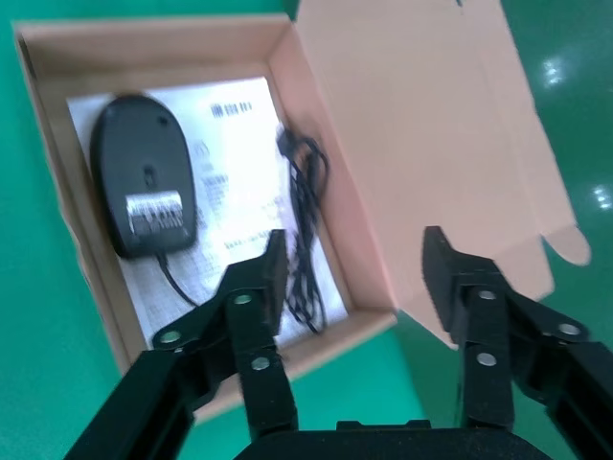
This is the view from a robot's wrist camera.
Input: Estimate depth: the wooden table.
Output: Not in this picture.
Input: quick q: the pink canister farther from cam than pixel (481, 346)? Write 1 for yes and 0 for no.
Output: Not in view.
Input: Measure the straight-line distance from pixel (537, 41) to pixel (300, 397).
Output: About 50.0 cm.
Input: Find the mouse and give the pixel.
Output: (142, 172)
